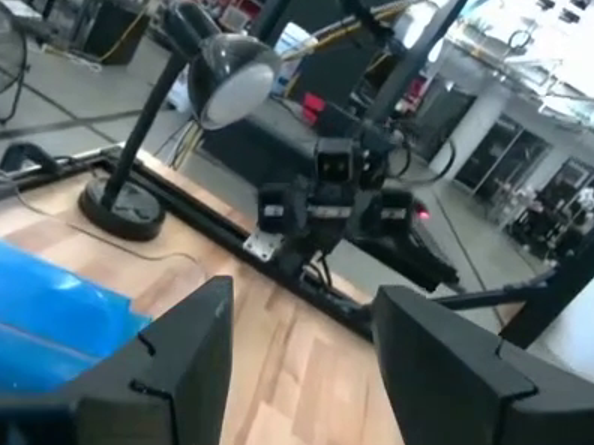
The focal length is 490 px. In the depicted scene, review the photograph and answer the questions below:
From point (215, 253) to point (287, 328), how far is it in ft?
0.55

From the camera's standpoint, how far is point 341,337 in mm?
755

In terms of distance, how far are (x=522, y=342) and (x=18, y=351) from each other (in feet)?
2.33

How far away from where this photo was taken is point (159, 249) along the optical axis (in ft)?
2.25

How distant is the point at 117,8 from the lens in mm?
4063

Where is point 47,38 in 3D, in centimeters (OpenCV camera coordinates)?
(-202.3, -149.3, 374.5)

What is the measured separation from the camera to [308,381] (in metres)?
0.62

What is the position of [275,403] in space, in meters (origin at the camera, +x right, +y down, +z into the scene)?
(-0.026, 0.203, 0.547)

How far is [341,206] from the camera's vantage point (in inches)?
23.90

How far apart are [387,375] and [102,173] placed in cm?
75.1

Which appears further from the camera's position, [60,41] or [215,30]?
[60,41]

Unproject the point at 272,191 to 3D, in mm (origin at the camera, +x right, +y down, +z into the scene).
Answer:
(-33, -40, 621)

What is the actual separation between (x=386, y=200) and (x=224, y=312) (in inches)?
20.52

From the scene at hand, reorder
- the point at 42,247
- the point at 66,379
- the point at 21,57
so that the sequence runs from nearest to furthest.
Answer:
the point at 66,379 → the point at 42,247 → the point at 21,57

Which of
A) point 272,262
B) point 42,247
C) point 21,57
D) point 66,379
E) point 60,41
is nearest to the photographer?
point 66,379

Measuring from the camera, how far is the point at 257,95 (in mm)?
584

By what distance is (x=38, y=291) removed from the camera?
42.9cm

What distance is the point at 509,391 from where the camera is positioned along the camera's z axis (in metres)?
0.06

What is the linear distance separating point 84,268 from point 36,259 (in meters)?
0.10

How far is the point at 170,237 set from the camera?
732mm

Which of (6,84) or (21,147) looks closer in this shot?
(21,147)

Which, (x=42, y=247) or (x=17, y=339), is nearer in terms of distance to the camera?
(x=17, y=339)

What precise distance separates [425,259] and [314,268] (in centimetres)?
39.2
